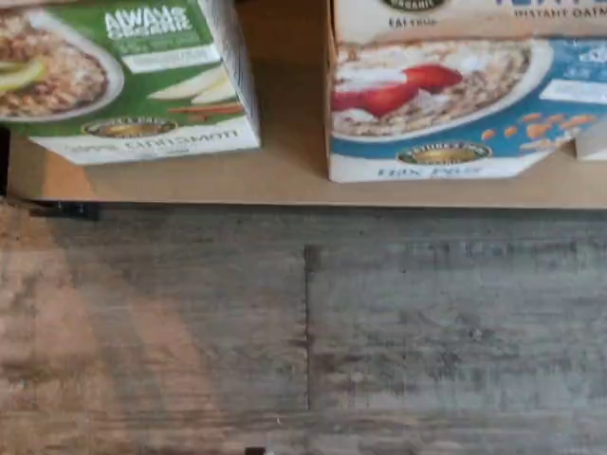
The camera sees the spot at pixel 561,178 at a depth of 390 mm.
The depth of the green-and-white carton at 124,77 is 244 mm.
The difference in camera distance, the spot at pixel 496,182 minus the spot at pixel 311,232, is -79 mm.
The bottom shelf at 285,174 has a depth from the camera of 392 mm.
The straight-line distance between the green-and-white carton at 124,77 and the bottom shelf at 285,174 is 163 mm.
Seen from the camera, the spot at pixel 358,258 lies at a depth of 466 mm.
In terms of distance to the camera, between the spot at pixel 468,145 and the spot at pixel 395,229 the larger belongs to the spot at pixel 395,229.
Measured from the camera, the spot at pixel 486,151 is 302 mm away.
